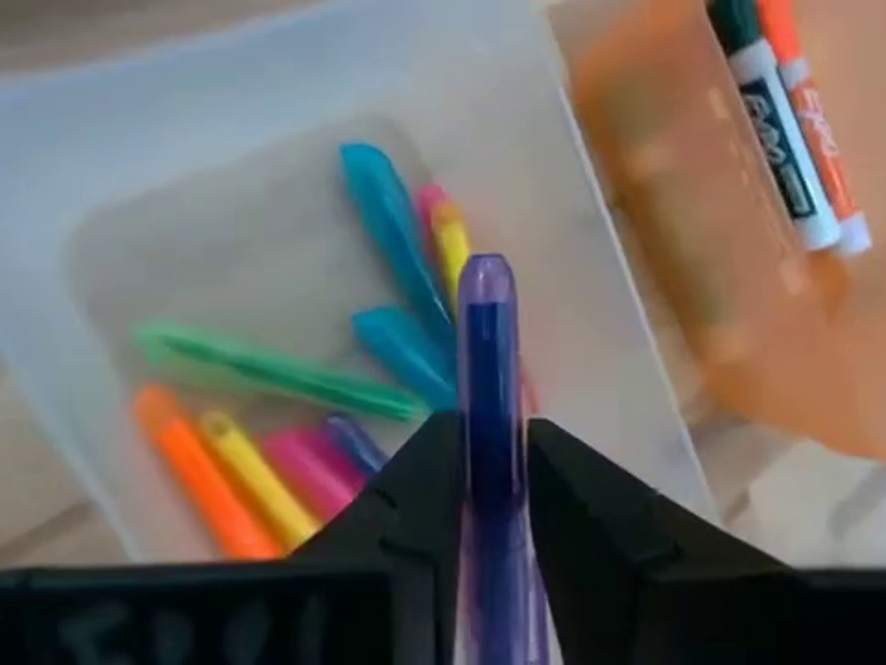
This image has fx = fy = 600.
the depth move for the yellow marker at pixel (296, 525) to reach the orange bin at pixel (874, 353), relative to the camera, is farther
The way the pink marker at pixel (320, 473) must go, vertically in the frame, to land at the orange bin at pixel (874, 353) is up.
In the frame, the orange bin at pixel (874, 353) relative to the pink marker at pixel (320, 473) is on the right.
